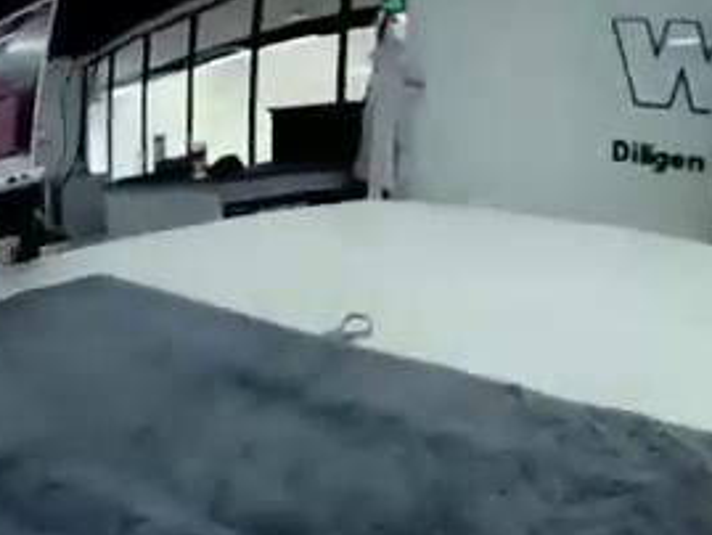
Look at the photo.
The spot at (x=242, y=6) — depth?
Roughly 15.3 feet.

The spot at (x=660, y=51) — depth?
Roughly 7.3 feet.

The spot at (x=453, y=94) — depth?
Roughly 9.3 feet.

The spot at (x=244, y=319) — depth?
Roughly 1.4 feet.

The spot at (x=228, y=372) — depth?
Roughly 1.0 feet.

